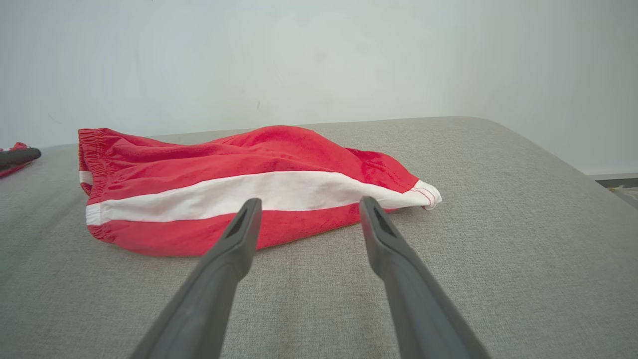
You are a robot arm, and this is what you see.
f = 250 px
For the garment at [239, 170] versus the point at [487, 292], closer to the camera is the point at [487, 292].
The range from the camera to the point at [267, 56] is 574 millimeters.
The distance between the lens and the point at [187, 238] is 205 millimeters.
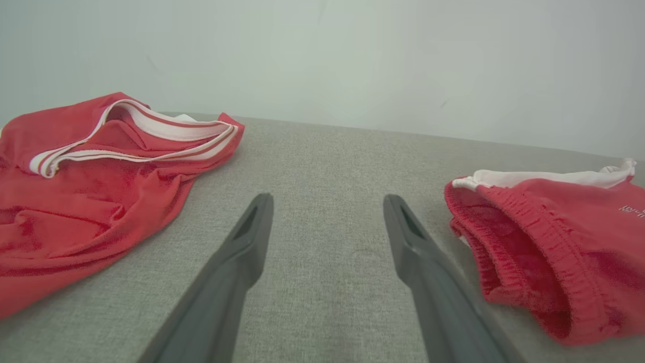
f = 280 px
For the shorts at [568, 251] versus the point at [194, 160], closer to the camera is the shorts at [568, 251].
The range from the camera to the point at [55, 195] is 192 millimeters.
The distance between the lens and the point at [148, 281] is 174 millimeters.
